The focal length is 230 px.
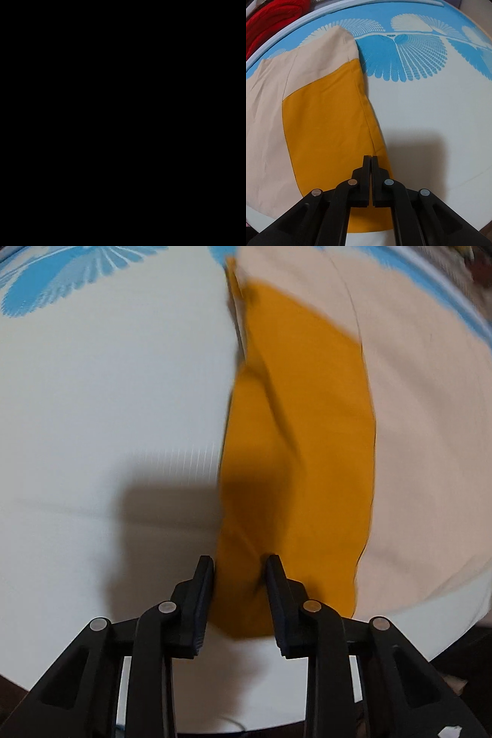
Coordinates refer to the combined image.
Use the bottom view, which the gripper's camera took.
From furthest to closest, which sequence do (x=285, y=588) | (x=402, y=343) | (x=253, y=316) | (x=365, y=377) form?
(x=402, y=343) → (x=365, y=377) → (x=253, y=316) → (x=285, y=588)

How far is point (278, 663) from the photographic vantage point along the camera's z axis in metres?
0.145

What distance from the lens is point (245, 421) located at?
4.97 inches

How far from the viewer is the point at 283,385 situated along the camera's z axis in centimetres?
12.5

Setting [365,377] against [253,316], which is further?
[365,377]

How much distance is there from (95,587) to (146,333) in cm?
18.6

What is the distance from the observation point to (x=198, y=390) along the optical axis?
0.465 feet

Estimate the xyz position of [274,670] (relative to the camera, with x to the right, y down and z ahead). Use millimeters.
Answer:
(24, 139, 144)

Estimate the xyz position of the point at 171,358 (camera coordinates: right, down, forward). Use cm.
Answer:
(-5.1, -9.4, 13.8)

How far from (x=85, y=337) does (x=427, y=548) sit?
0.340 meters

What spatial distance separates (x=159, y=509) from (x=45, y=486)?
9.1 cm

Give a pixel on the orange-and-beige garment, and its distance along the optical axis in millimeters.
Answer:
[298, 443], 124 millimeters

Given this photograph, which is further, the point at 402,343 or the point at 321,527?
the point at 402,343

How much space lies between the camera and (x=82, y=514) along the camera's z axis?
0.412ft

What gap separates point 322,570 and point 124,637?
4.50 inches

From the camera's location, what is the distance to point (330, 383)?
132 millimetres

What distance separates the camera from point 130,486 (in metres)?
0.133

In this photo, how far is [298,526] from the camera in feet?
0.407
